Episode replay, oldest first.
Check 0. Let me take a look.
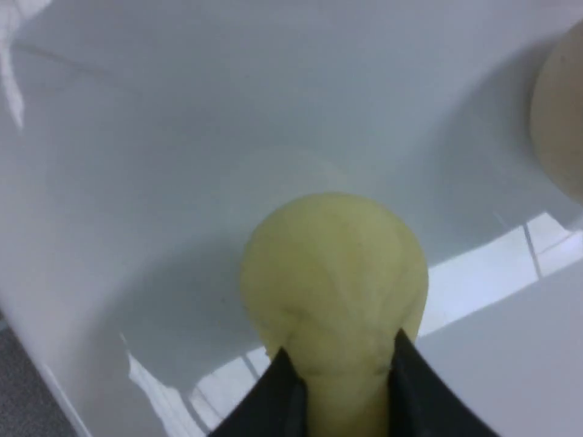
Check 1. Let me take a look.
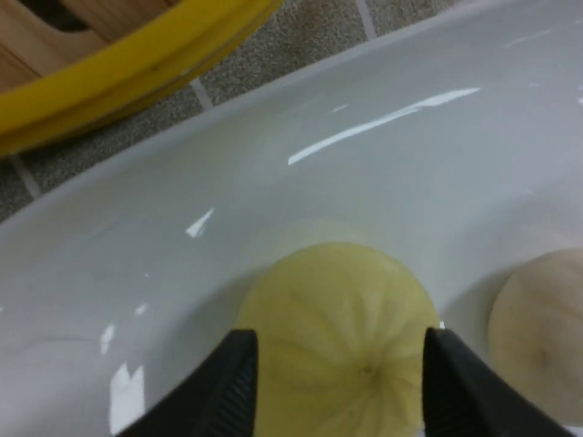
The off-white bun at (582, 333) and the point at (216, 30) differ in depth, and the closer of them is the point at (216, 30).
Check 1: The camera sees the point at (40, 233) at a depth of 129mm.
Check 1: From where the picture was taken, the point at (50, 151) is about 142mm away.
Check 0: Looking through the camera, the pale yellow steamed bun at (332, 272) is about 105mm away.
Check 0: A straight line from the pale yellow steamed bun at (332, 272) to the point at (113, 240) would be 58mm long.
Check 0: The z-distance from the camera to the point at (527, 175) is 155mm.
